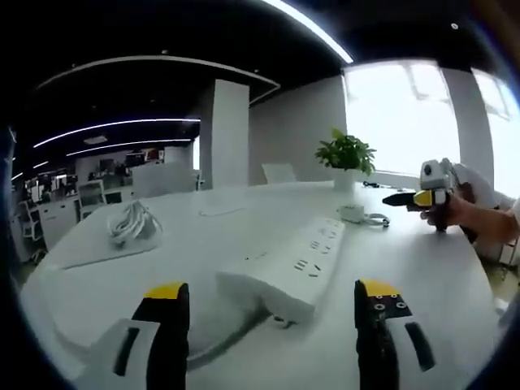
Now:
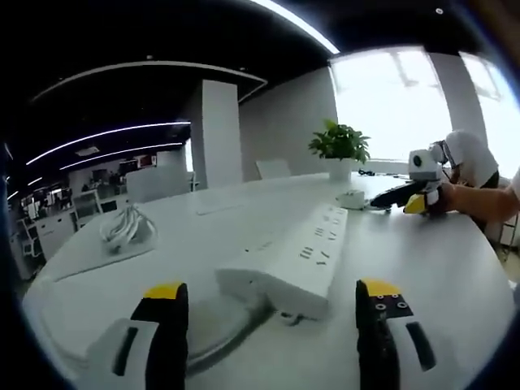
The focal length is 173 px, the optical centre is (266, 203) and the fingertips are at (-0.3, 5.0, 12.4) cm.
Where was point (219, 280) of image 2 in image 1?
[219, 283]
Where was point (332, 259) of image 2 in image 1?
[325, 272]
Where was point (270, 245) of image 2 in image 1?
[267, 255]
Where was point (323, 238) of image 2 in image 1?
[318, 251]
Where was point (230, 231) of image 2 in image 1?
[231, 236]
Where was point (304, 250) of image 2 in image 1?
[298, 262]
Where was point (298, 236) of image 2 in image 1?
[294, 248]
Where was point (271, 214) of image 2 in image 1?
[273, 221]
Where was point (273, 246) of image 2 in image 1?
[270, 256]
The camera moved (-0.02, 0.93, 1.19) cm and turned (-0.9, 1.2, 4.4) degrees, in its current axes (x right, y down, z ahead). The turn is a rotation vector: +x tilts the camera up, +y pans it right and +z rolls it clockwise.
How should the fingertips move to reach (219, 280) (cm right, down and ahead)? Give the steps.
In image 1: (219, 283)
Lens distortion: small
With the camera's turn undone = (219, 283) rotated by (0.9, -1.2, -4.4) degrees = (222, 284)
Parallax in y = 284 - 280 = 4 px, too small to triangulate
Estimated depth ~ 13.0 cm
Right of the camera ~ -3.9 cm
Down from the camera ~ 6.5 cm
From the fingertips = (right, down, depth) - fingertips = (-3.9, 6.5, 13.0) - (-0.3, 5.0, 12.4) = (-3.6, 1.5, 0.6) cm
Is that point where the fingertips would close? maybe
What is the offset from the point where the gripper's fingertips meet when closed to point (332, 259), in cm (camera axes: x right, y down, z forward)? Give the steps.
In image 1: (325, 272)
Lens distortion: small
With the camera's turn undone = (325, 272) rotated by (0.9, -1.2, -4.4) degrees = (326, 264)
Parallax in x = 326 - 332 = -6 px, too small to triangulate
Estimated depth ~ 13.2 cm
Right of the camera ~ 5.5 cm
Down from the camera ~ 4.7 cm
From the fingertips = (right, down, depth) - fingertips = (5.5, 4.7, 13.2) - (-0.3, 5.0, 12.4) = (5.8, -0.3, 0.8) cm
Is that point where the fingertips would close? no
